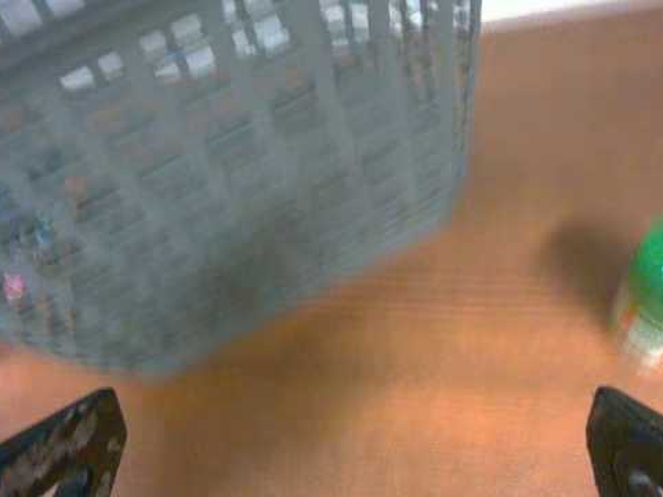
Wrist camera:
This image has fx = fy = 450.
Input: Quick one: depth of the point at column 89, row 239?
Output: roughly 236 mm
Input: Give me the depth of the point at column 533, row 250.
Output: roughly 353 mm
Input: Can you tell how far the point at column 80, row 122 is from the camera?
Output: roughly 187 mm
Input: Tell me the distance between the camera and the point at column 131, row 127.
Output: roughly 198 mm
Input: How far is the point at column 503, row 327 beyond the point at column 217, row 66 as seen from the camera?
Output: roughly 134 mm
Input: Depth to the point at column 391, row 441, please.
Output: roughly 303 mm
